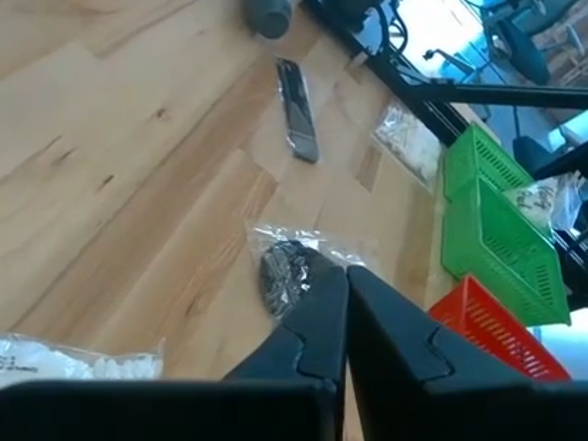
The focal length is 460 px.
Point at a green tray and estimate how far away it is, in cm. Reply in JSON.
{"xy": [478, 226], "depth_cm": 44.9}
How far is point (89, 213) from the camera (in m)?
0.260
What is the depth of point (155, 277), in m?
0.266
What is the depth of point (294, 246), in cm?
35.0
